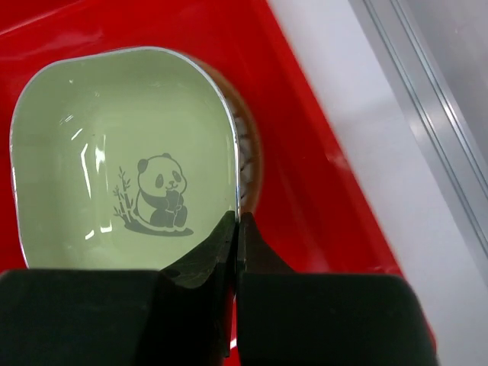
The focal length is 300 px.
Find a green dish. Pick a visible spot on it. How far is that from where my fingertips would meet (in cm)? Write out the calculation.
Where the fingertips would meet: pixel (238, 219), depth ~ 14.9 cm
Green dish: pixel (124, 150), depth ~ 17.2 cm
Ahead = object depth - fingertip depth = 17.2 - 14.9 = 2.3 cm
Right of the fingertips ~ -6.7 cm
Down from the fingertips ~ -3.6 cm
Straight-line distance = sqrt(ahead**2 + right**2 + down**2) = sqrt(2.3**2 + (-6.7)**2 + (-3.6)**2) = 7.9 cm
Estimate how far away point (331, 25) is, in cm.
31.4
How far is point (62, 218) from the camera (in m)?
0.175
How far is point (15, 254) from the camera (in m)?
0.270
